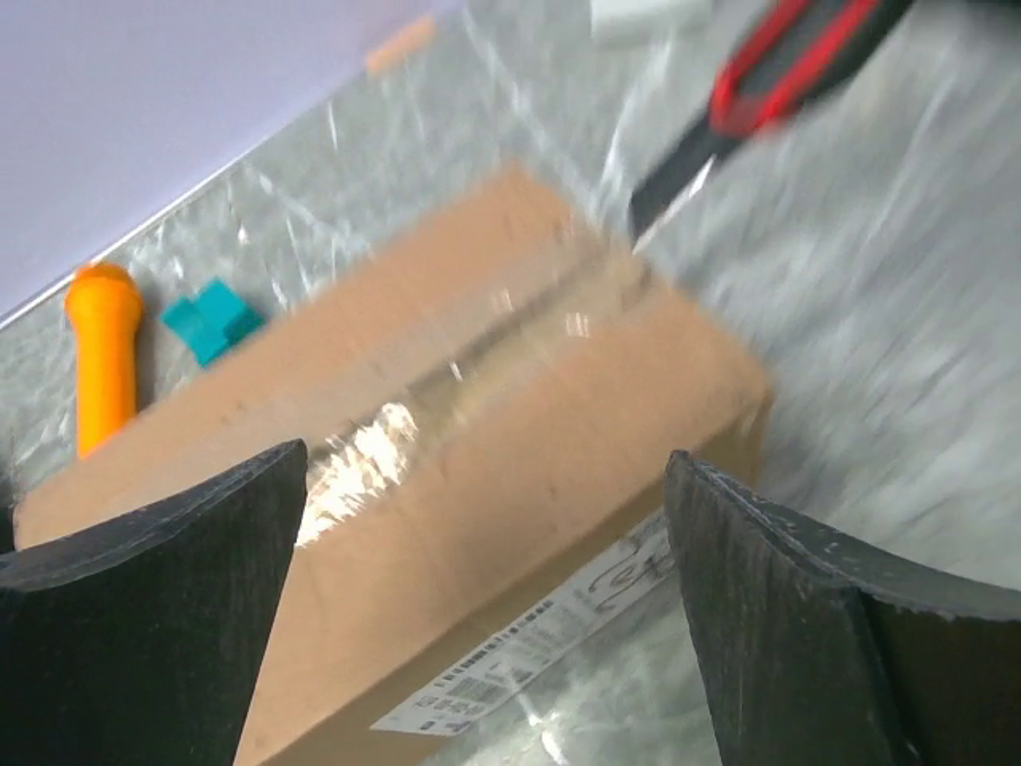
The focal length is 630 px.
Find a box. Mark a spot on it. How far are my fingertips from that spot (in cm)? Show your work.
Where the fingertips would meet: pixel (483, 461), depth ~ 14.9 cm
Box: pixel (490, 391), depth ~ 22.3 cm
Ahead = object depth - fingertip depth = 22.3 - 14.9 = 7.4 cm
Right of the fingertips ~ 0.0 cm
Down from the fingertips ~ -1.6 cm
Total distance = sqrt(ahead**2 + right**2 + down**2) = sqrt(7.4**2 + 0.0**2 + (-1.6)**2) = 7.6 cm
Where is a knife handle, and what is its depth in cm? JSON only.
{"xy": [806, 47], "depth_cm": 17.1}
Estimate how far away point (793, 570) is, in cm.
8.0
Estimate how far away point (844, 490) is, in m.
0.27
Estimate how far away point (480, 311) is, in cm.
24.3
